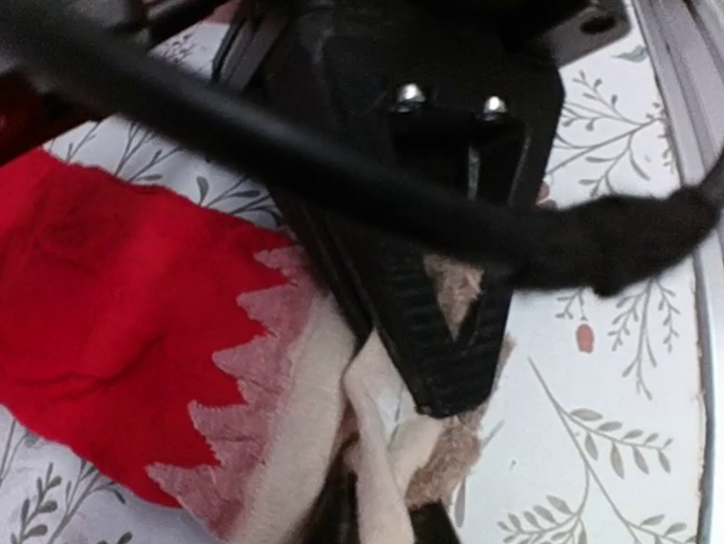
Input: Estimate the camera's range to the spot at pixel (x=272, y=82).
Output: 8.5 centimetres
Input: What's the as-the-crow-flies distance from the spot at pixel (x=658, y=434) to the spot at pixel (x=571, y=302)?
Output: 4.4 centimetres
Input: Distance, the spot at pixel (x=481, y=405) to the spot at pixel (x=272, y=82)?
Output: 7.7 centimetres
Input: Which of the spot at pixel (x=571, y=302) and the spot at pixel (x=355, y=3) is the camera farther from?
Output: The spot at pixel (x=571, y=302)
Input: Calculate the distance from the spot at pixel (x=494, y=460) to the spot at pixel (x=355, y=3).
Output: 9.9 centimetres
